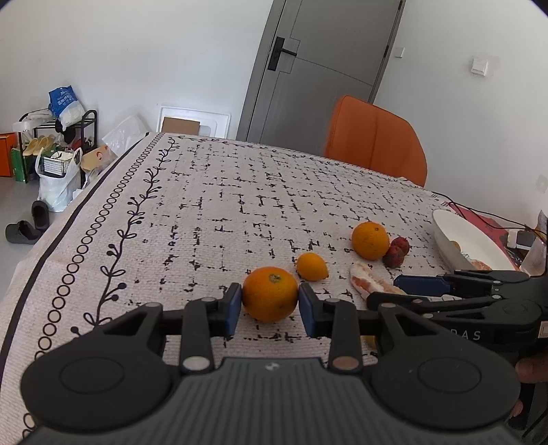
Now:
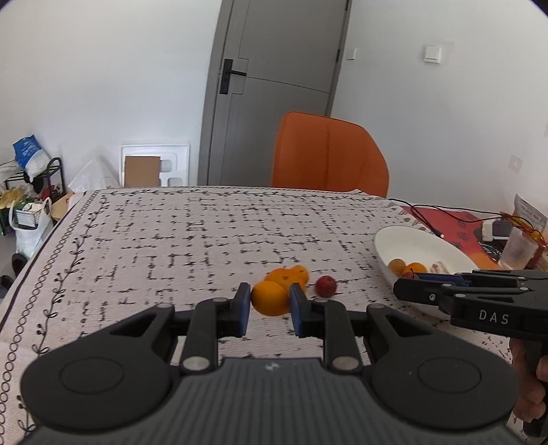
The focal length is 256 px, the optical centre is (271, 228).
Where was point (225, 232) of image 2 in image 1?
[304, 186]
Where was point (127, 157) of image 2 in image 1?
[166, 118]
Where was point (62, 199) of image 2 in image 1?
[93, 152]
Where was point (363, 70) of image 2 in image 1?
[410, 69]
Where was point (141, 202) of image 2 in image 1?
[213, 149]
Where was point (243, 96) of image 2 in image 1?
[290, 75]
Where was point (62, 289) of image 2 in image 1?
[140, 212]
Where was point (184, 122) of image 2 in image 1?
[228, 92]
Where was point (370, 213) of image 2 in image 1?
[418, 198]
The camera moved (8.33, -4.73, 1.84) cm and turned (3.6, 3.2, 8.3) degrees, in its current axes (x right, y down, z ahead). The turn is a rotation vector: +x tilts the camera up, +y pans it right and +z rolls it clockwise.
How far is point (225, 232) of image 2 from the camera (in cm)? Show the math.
In image 1: (304, 186)
Lens distortion: small
Corrected for the turn = (304, 186) rotated by (-3.6, -3.2, -8.3) degrees = (284, 199)
Disparity in x = 284 - 225 = 59 px
Pixels from centre = 284 - 271 = 13 px
Depth = (focal length * move right - pixels from centre * move ahead) / disparity = (256 * 8.33 - 13 * 1.84) / 59 = (2132.48 - 23.92) / 59 = 2108.56 / 59 = 35.7 cm
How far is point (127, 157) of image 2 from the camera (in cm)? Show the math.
In image 1: (166, 118)
Lens distortion: too large to triangulate
Estimated depth: about 139.2 cm
